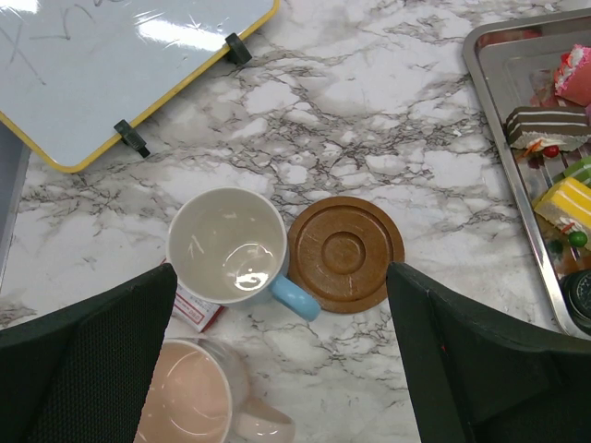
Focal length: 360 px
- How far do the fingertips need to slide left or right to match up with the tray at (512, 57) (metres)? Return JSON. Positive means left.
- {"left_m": -0.244}
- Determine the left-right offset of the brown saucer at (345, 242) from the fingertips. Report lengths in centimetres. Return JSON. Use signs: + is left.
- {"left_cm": -5.2}
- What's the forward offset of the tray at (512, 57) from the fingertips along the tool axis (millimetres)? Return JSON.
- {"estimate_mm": 311}
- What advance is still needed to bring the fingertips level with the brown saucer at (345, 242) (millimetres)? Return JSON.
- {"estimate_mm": 123}
